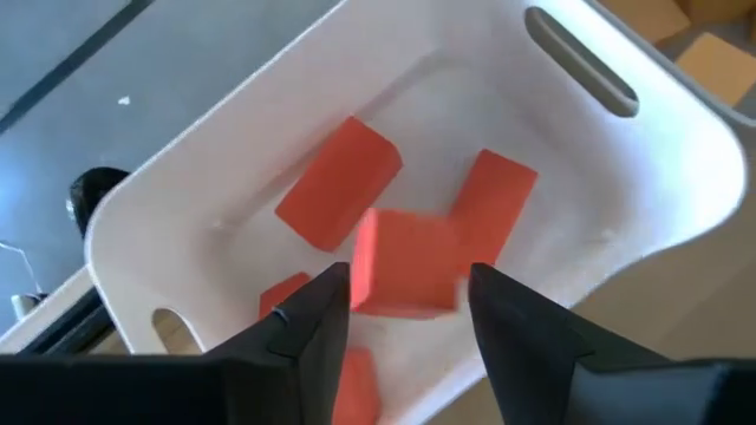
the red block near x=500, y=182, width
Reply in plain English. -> Something like 0.030 m.
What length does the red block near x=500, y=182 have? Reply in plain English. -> Probably 0.052 m.
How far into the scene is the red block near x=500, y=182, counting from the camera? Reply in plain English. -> 0.182 m, roughly.
